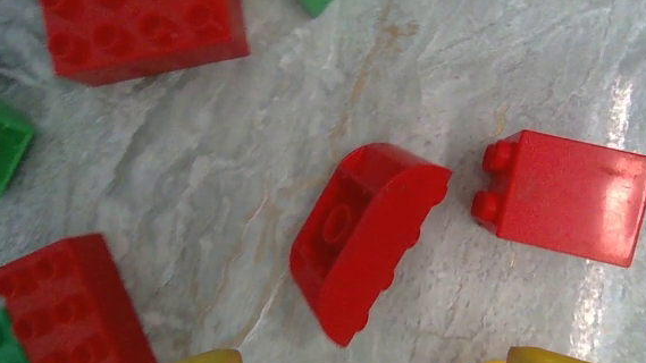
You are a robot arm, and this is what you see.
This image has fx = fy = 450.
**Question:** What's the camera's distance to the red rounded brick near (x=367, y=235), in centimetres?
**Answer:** 12.7 centimetres.

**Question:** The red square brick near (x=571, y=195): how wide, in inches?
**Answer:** 1.7 inches

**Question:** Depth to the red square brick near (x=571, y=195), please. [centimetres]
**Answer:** Close to 12.4 centimetres.

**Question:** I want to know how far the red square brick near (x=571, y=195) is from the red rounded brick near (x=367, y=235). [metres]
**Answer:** It comes to 0.058 metres.

